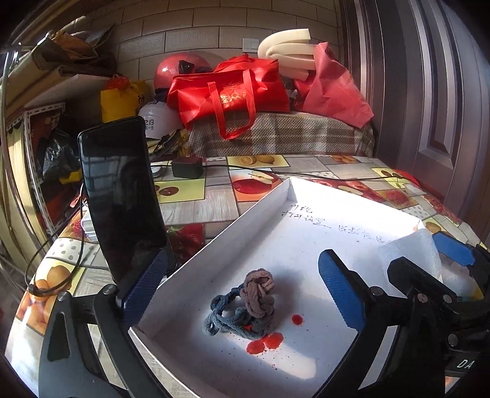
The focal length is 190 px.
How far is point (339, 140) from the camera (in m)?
0.611
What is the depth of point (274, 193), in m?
0.270
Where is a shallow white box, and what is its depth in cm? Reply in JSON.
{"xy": [214, 242], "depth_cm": 17.5}
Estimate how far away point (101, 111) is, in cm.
53.7
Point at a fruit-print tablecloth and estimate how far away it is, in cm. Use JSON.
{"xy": [196, 208], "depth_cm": 29.9}
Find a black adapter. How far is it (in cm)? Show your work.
Position in the image: (187, 167)
Opposite edges: (171, 167), (203, 167)
Apparent size = 203 - 171 = 32 px
Actual size: about 7.3 cm
Depth = focal length * actual size / apparent size = 190 * 7.3 / 32 = 43.3 cm
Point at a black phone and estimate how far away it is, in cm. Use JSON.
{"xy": [122, 196], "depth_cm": 15.0}
